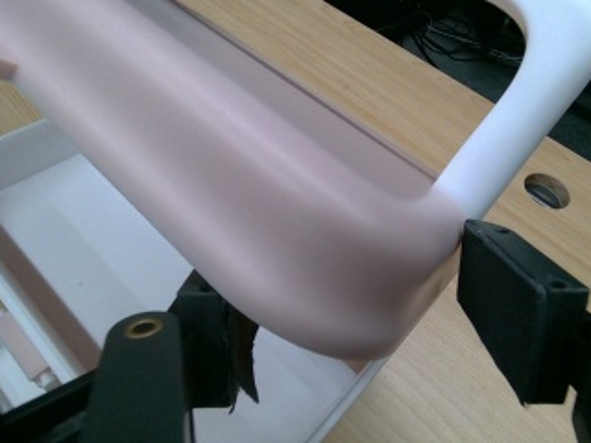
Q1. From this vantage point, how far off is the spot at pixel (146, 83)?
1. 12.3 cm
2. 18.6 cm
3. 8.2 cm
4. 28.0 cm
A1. 3

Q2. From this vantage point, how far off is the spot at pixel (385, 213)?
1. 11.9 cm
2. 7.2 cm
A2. 2

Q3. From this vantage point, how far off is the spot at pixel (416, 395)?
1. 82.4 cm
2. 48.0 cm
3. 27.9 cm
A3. 3

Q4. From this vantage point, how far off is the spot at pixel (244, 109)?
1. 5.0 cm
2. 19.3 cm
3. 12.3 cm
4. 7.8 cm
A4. 4

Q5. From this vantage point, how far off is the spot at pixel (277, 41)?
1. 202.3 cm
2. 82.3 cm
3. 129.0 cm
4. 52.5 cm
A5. 4

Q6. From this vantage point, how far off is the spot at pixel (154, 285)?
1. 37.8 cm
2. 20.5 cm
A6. 2

